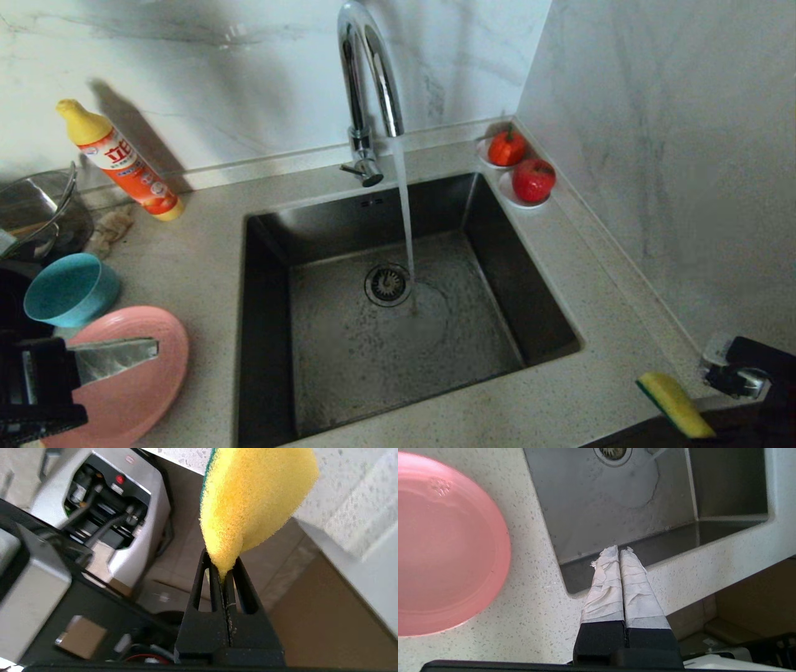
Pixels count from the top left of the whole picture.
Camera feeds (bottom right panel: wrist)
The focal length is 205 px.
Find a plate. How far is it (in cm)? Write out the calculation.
Pixel: (444, 547)
Opposite edges: (454, 469), (454, 626)
Span in pixels = 626 − 469 = 157 px
Real span ≈ 17.9 cm
Distance from the camera = focal length × real span / span in pixels = 205 × 17.9 / 157 = 23.4 cm
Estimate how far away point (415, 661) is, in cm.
25.3
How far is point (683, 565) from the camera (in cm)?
38.0
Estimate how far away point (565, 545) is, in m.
0.52
